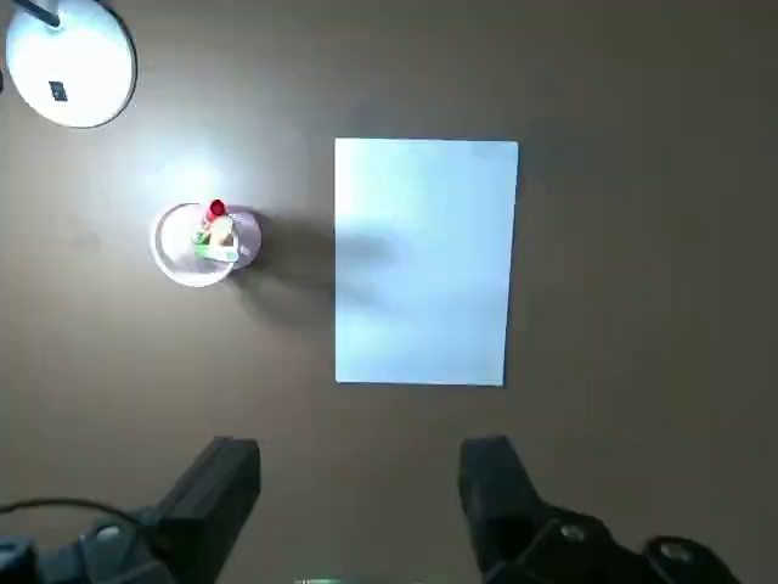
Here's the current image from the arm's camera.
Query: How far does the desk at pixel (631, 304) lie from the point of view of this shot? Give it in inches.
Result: About 22.9 in.
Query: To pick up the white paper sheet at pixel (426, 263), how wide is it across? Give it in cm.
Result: About 21.2 cm.
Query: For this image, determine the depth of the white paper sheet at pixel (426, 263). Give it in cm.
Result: About 57.2 cm.
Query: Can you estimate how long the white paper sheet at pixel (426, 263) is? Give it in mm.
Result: About 298 mm.
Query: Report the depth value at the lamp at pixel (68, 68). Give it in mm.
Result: About 508 mm.
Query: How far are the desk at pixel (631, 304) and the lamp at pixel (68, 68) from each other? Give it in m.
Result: About 0.703 m.
